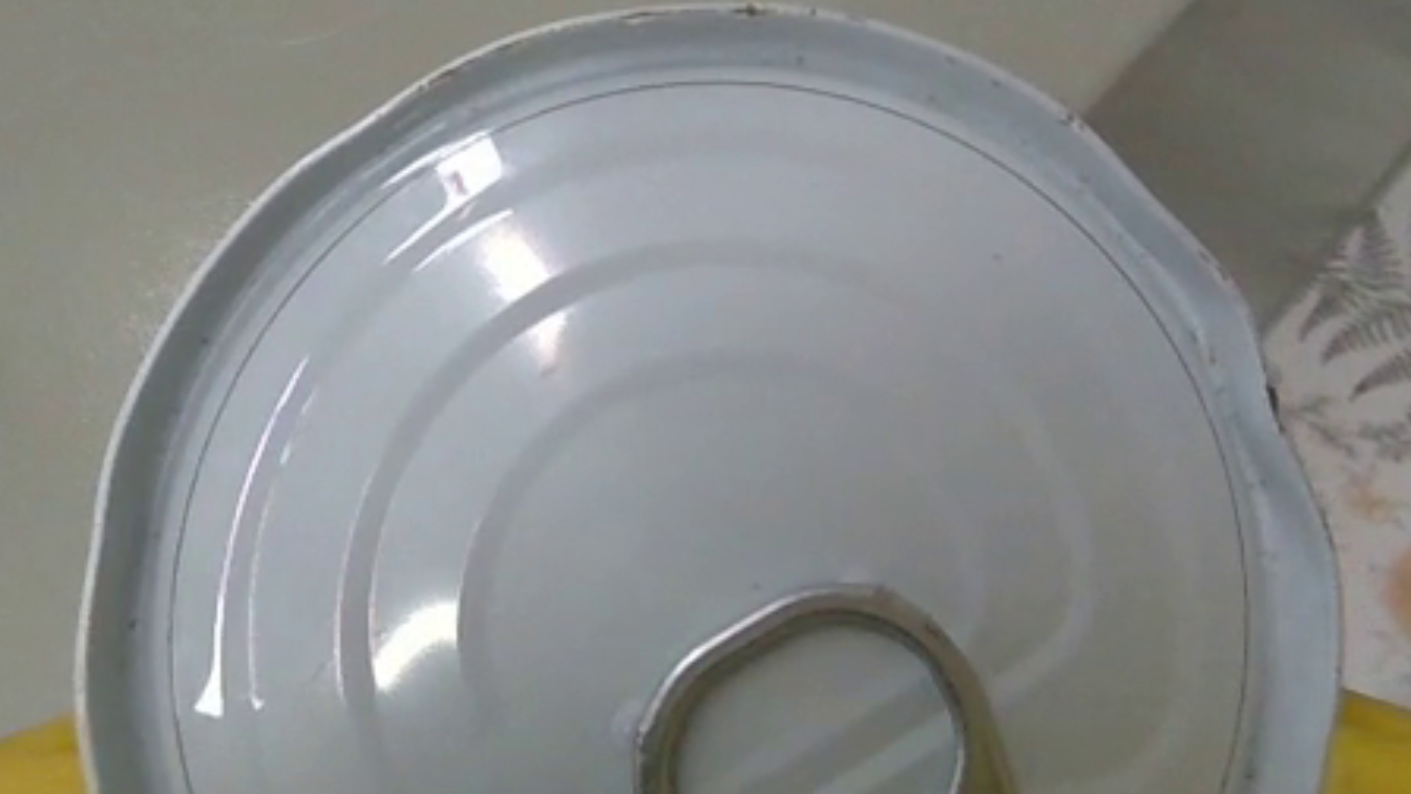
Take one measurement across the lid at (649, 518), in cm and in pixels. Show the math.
Real span ~ 7.0 cm
Endpoints: (99, 518), (1318, 518)
Span in the image = 1318 - 99 = 1219 px
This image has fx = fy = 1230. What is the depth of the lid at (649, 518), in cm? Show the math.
Depth = focal length * real span / span in the image = 1230 * 7.0 / 1219 = 7.1 cm
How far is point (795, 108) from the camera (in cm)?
7.9
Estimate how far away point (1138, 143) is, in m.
0.20
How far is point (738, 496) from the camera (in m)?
0.07
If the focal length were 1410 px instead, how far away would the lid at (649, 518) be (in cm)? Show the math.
Depth = focal length * real span / span in the image = 1410 * 7.0 / 1219 = 8.1 cm
